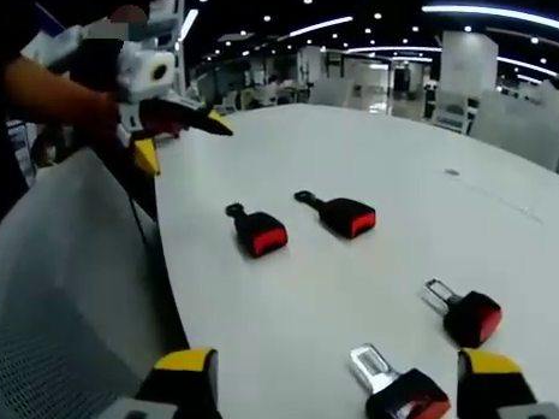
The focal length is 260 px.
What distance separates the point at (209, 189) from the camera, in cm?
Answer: The estimated depth of the point at (209, 189) from the camera is 51.1 cm.
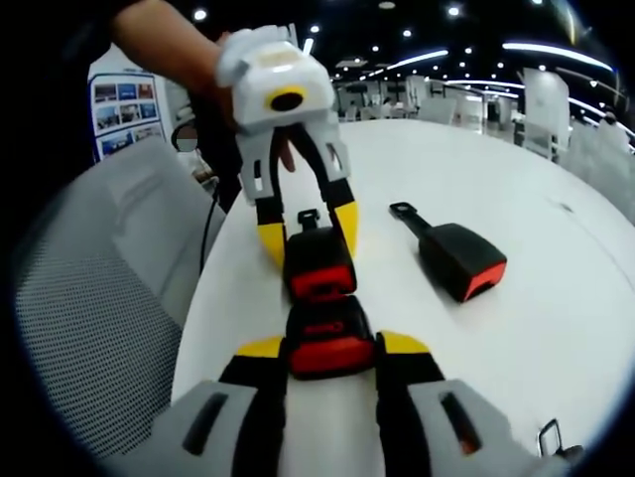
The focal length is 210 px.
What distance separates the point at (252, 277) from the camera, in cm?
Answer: The estimated depth of the point at (252, 277) from the camera is 18.8 cm.
